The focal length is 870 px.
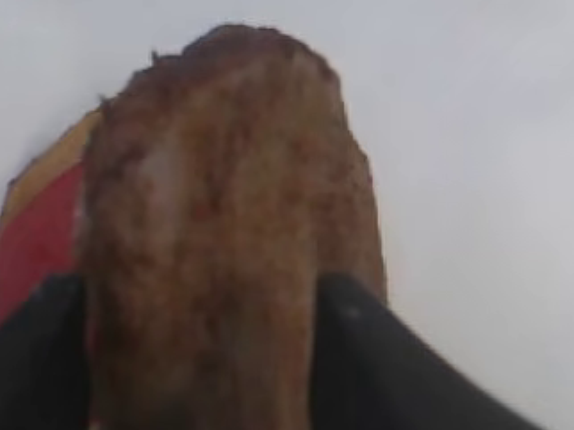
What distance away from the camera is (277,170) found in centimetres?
13.0

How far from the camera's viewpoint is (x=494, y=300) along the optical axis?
0.218 meters

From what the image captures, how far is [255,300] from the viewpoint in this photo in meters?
0.125

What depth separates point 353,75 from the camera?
222mm

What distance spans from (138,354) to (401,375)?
4.0 centimetres

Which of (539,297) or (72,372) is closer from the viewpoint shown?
(72,372)

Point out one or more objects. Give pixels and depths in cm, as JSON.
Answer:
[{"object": "rough brown meat patty", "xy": [218, 297], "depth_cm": 12.0}]

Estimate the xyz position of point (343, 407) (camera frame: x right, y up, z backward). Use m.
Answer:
(0.006, -0.022, -0.103)

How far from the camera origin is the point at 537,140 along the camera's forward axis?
0.720 ft

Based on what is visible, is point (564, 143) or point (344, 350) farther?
point (564, 143)

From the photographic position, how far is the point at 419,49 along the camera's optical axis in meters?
0.222

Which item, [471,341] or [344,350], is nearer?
[344,350]

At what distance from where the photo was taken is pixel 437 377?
9.2cm

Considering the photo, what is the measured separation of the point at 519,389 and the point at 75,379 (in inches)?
5.39

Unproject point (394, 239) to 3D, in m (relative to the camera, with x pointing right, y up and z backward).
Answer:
(0.026, -0.006, -0.219)

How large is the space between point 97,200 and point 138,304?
0.048ft

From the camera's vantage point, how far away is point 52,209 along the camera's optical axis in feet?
0.638

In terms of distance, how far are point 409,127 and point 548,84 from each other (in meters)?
0.035
